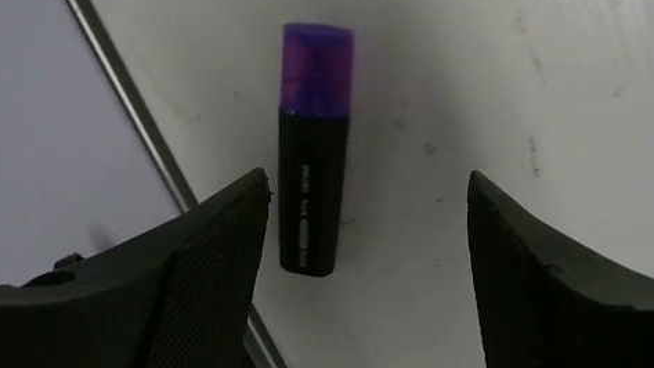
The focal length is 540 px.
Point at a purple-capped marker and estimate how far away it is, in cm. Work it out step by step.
Pixel: (315, 71)
Edges: (280, 148), (345, 151)
Size in pixels = sqrt((345 - 280)^2 + (151 - 148)^2) = 65 px
Physical size: about 2.5 cm
Depth = focal length * physical size / size in pixels = 540 * 2.5 / 65 = 20.8 cm
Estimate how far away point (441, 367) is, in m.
0.247
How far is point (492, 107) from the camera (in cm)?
20.6
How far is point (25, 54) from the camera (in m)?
0.230
